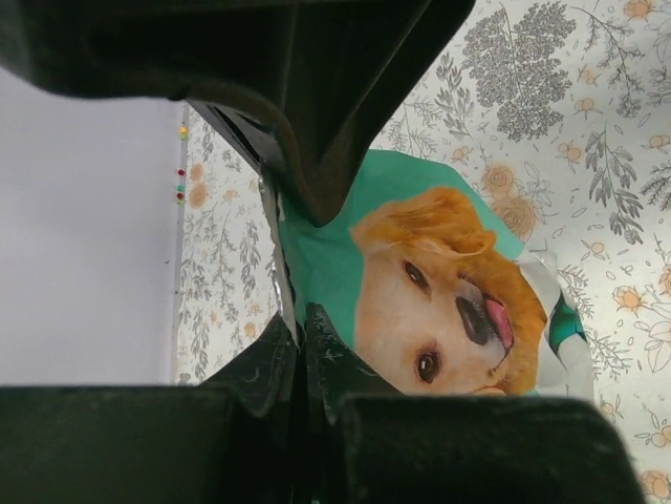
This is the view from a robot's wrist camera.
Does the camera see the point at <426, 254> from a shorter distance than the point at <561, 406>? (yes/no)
no

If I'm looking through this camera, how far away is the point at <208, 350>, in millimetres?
612 mm

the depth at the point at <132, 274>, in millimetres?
636 mm

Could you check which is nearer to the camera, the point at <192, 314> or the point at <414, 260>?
the point at <414, 260>

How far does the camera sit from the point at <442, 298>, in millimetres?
192 mm

